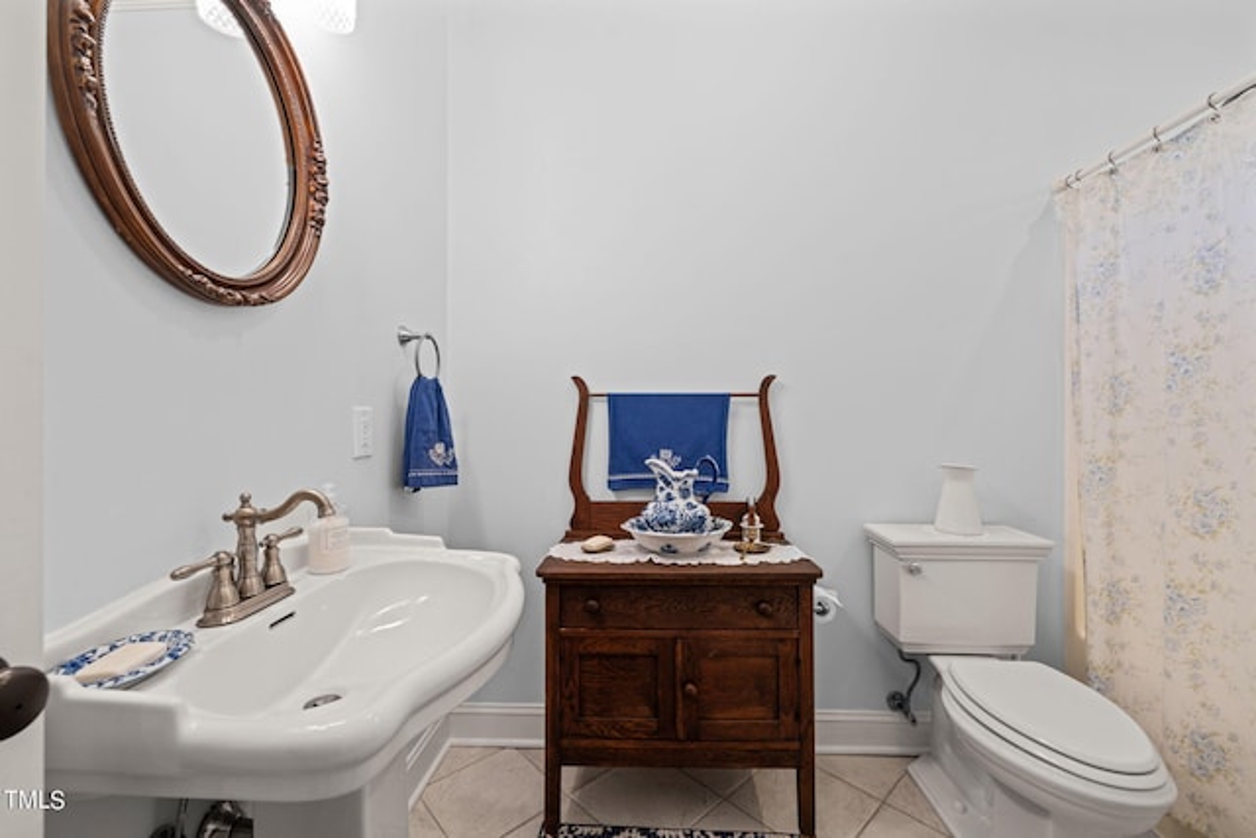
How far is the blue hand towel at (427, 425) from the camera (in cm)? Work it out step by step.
Opposite edges: (430, 376), (430, 488)
Actual span ≈ 31.7 cm
Apparent span = 488 - 376 = 112 px
Focal length ≈ 530 px
Distance from the camera = focal length * actual span / apparent span = 530 * 31.7 / 112 = 150.0 cm
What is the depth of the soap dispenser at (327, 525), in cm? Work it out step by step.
Opposite edges: (328, 484), (328, 574)
Actual span ≈ 16.7 cm
Apparent span = 574 - 484 = 90 px
Distance from the camera = focal length * actual span / apparent span = 530 * 16.7 / 90 = 98.3 cm
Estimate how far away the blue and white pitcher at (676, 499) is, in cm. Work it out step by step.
Opposite edges: (664, 458), (664, 533)
Actual span ≈ 21.2 cm
Apparent span = 533 - 458 = 75 px
Distance from the camera = focal length * actual span / apparent span = 530 * 21.2 / 75 = 149.8 cm
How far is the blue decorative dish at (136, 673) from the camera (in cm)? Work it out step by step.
Opposite edges: (58, 675), (191, 631)
Actual span ≈ 16.8 cm
Apparent span = sqrt((191 - 58)^2 + (675 - 631)^2) = 140 px
Distance from the camera = focal length * actual span / apparent span = 530 * 16.8 / 140 = 63.6 cm
